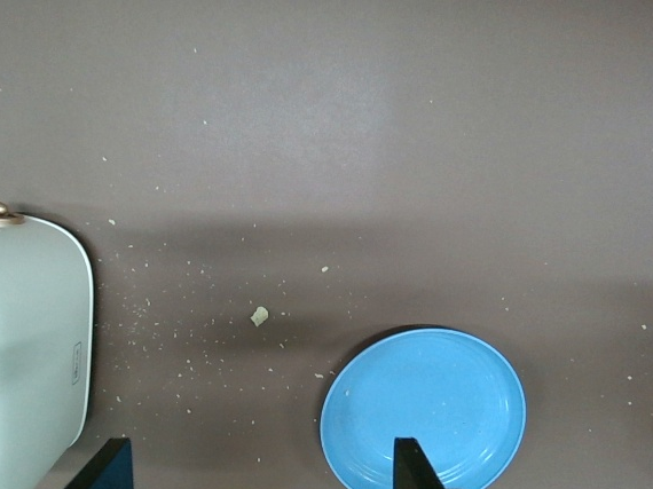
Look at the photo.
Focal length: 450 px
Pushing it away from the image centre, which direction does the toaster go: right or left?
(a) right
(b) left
b
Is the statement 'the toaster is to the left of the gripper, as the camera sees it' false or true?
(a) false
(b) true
b
